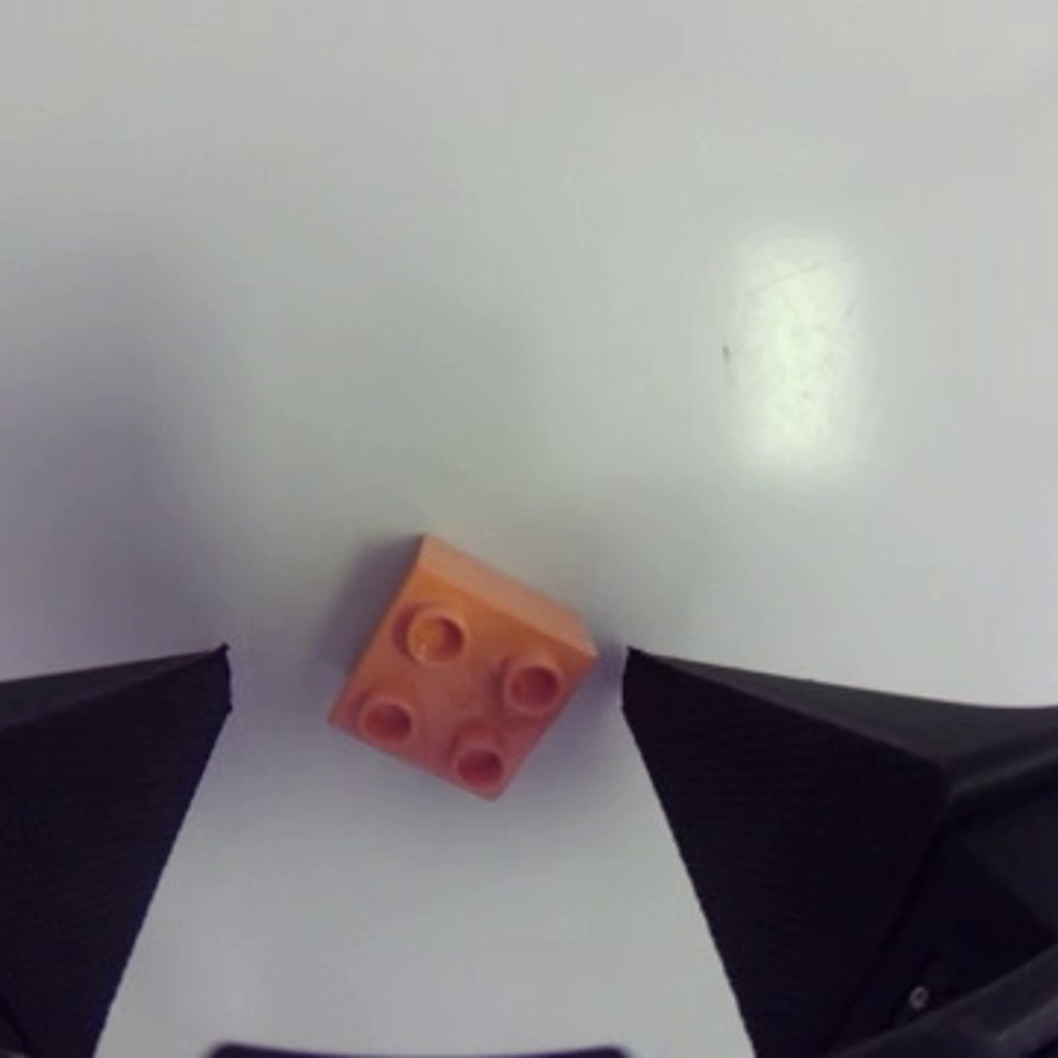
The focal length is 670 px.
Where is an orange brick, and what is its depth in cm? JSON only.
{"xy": [477, 659], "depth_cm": 9.8}
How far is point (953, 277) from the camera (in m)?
0.101
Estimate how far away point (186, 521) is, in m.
0.117
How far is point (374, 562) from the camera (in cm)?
11.6
